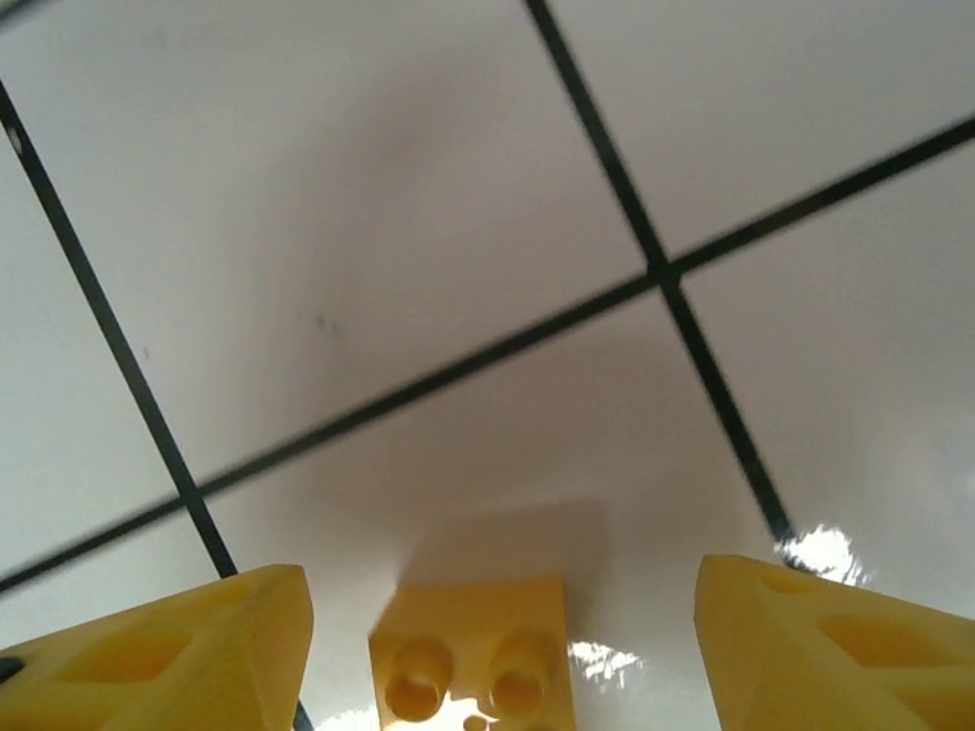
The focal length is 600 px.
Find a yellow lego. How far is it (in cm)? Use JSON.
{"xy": [468, 658], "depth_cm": 9.6}
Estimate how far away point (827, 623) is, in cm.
6.9
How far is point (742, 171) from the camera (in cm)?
10.4
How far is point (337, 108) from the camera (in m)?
0.110
